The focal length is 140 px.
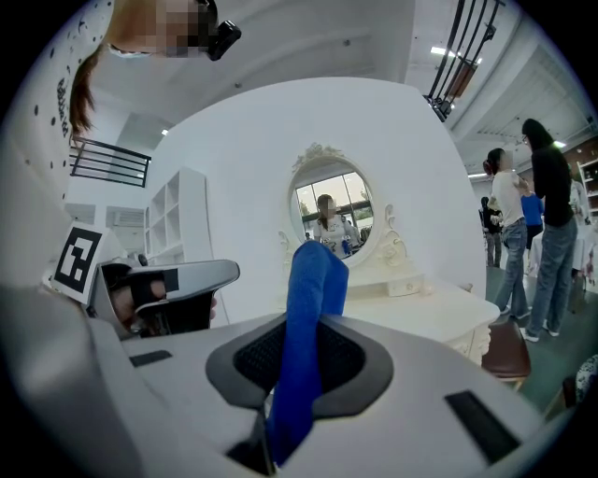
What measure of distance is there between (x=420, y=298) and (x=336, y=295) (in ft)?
1.923

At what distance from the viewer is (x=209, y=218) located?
3.467ft

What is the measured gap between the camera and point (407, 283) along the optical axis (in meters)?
0.496

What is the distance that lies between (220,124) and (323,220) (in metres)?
1.400

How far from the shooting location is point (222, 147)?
1006 millimetres

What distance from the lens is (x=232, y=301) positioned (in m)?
1.001

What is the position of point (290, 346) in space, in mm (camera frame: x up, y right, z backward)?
(-70, -8, -82)

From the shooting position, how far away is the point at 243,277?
37.35 inches

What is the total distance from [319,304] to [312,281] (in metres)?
0.017

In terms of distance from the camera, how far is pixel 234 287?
3.231 ft

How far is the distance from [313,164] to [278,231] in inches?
17.04

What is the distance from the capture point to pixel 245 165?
3.004 feet

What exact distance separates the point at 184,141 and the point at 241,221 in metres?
1.512

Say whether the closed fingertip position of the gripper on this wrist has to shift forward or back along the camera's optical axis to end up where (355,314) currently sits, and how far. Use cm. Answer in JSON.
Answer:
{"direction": "forward", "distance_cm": 38.6}

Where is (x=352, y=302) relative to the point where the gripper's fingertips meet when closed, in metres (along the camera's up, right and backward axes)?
(-0.225, 0.241, -0.486)

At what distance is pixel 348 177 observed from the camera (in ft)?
2.330

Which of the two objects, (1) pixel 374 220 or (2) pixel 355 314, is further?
(1) pixel 374 220

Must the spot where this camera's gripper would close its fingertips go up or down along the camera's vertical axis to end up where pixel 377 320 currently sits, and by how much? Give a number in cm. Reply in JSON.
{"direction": "down", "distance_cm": 21.5}

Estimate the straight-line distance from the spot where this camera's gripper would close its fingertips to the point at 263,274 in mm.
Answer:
835

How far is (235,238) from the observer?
3.146 feet

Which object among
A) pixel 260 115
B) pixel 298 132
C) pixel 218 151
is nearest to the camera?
pixel 298 132

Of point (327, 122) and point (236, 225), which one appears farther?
point (236, 225)

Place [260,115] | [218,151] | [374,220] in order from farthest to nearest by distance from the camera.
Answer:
[218,151]
[260,115]
[374,220]

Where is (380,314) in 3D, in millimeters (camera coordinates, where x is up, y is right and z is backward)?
(-263, 290, -442)

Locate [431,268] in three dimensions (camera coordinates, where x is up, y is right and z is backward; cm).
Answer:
(-13.3, 65.5, -55.6)

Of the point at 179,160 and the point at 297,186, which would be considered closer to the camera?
the point at 297,186

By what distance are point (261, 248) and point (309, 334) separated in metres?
0.842
